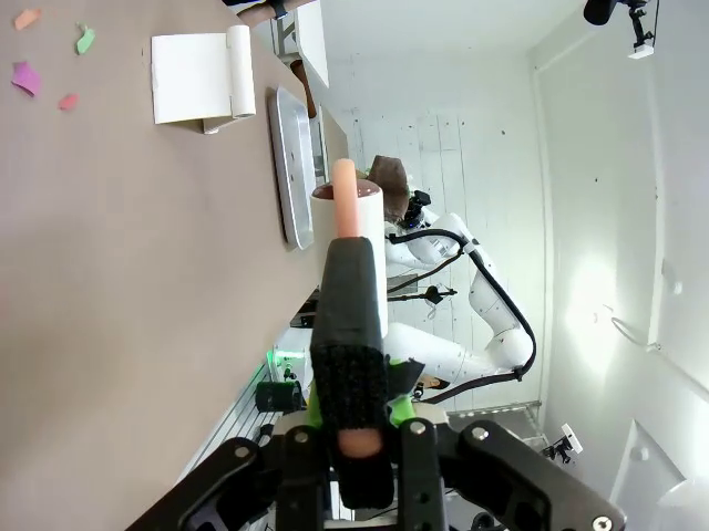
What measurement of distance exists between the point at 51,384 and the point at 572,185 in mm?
3908

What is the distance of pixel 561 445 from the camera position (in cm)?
69.5

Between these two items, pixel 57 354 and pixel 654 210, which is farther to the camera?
pixel 654 210

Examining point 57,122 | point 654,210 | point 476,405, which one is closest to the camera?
point 57,122

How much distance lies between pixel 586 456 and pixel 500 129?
3.417 meters

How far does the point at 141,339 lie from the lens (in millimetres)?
327

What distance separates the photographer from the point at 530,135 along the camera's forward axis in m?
3.919

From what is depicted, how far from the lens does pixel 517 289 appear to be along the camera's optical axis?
423.0cm

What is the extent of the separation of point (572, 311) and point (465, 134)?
2161 mm

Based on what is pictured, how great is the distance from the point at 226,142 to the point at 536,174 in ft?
13.632

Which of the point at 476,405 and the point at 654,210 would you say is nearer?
the point at 654,210

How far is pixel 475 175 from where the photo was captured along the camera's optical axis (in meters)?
4.090

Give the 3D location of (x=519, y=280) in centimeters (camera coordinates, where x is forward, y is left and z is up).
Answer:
(421.1, -174.3, 6.5)

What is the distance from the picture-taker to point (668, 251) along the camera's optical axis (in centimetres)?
192.6

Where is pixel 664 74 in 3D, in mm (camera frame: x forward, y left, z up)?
(1647, -1801, 1263)

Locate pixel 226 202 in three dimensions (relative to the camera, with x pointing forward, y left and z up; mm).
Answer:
(542, 194, 119)

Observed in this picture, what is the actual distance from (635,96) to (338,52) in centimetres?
311.7

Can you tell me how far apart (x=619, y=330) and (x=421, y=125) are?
287.2 centimetres

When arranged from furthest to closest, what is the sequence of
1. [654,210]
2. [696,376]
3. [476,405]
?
[476,405] > [654,210] > [696,376]

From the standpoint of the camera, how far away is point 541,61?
11.475 ft

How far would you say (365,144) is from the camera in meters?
4.185

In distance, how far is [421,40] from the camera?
3.624m

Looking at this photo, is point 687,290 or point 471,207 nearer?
point 687,290
